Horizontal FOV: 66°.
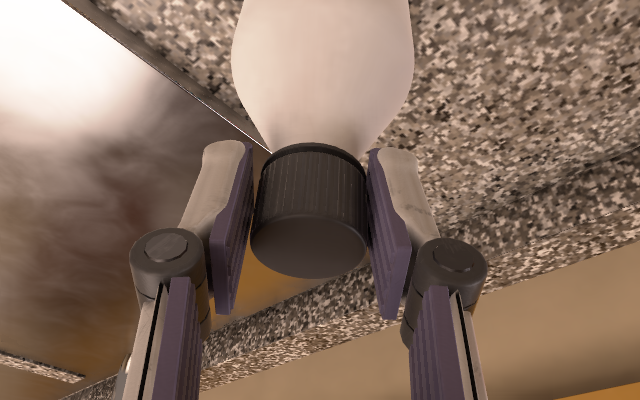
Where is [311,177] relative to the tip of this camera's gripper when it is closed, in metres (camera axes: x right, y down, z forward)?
(0.001, -0.008, -0.008)

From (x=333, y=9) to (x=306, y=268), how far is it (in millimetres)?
80

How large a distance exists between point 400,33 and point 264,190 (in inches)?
2.91

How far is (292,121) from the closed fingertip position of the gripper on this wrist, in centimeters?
2.8

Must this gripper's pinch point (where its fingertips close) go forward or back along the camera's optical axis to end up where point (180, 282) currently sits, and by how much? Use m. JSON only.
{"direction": "back", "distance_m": 0.042}

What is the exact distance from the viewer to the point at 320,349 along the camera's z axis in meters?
0.613

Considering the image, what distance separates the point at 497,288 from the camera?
49.1 cm

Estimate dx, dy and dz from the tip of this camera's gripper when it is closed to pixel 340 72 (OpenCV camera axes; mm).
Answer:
(9, -41, 13)

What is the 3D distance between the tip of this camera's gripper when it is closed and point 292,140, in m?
0.021

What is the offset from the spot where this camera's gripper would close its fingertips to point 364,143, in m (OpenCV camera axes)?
(0.017, -0.020, 0.020)

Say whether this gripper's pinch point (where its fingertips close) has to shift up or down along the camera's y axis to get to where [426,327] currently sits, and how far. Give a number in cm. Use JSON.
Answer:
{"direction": "down", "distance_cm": 2.2}

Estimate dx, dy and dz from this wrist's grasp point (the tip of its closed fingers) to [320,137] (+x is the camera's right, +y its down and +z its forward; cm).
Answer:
(0.3, -2.0, 0.5)

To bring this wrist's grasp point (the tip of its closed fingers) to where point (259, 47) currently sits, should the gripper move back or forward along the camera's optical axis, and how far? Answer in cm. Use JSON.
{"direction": "forward", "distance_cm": 2.2}

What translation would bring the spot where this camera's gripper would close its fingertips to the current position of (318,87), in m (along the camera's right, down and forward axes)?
(0.002, -0.036, 0.011)

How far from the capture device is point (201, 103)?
35.6cm

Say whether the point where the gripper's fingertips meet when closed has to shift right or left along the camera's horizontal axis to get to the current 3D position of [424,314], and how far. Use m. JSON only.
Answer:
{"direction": "right", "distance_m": 0.024}

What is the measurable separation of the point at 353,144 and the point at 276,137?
0.024 m

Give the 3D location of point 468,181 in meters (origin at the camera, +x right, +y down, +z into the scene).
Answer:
(0.134, -0.017, 0.442)

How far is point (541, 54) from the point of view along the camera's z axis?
13.36 inches

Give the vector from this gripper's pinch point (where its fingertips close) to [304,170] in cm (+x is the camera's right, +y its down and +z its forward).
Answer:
(-0.1, -1.0, -0.6)
